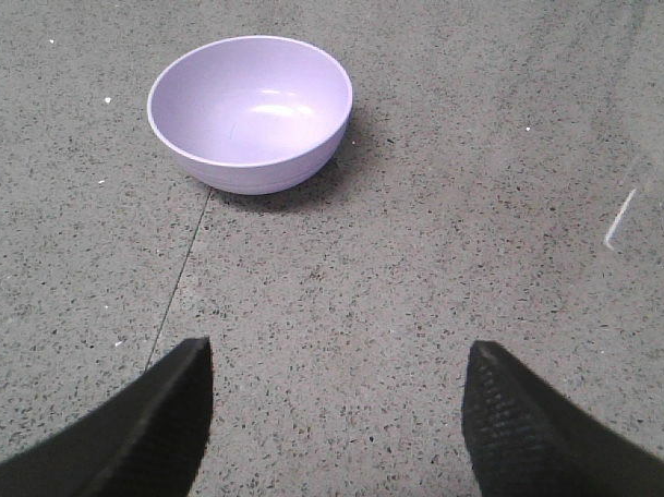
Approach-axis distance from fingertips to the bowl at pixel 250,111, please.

0.316 meters.

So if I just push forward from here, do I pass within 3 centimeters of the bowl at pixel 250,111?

No.

